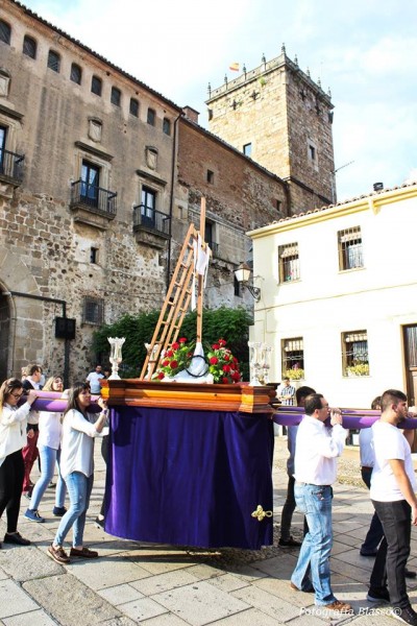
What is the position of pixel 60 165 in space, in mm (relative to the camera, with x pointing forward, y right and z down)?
(17922, -5604, -5604)

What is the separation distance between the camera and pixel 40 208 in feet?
56.3

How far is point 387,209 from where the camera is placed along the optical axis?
1405cm

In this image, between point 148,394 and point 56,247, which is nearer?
point 148,394

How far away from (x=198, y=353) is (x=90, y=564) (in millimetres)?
2299

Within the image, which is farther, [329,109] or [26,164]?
[329,109]

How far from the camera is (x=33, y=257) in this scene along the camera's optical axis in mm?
16859

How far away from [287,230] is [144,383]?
12.9 meters

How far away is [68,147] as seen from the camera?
18.2 meters

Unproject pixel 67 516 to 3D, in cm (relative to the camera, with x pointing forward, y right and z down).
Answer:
(422, -126, 182)

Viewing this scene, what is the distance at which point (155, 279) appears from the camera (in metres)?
21.1

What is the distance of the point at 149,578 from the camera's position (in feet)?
12.7

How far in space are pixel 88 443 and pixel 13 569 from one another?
1.15 metres

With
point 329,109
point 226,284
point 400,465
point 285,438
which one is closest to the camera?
point 400,465

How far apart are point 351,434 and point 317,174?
22845mm

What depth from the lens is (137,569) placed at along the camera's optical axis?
4055mm

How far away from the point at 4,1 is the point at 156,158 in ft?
26.3

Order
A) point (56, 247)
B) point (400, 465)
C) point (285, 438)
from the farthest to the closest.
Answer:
1. point (56, 247)
2. point (285, 438)
3. point (400, 465)

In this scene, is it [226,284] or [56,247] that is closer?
[56,247]

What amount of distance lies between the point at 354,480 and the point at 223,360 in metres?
4.59

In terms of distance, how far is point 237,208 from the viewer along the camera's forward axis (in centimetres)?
2620

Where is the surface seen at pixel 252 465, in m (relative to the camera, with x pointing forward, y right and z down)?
(3.98, 0.37, 1.29)

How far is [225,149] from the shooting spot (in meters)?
25.9
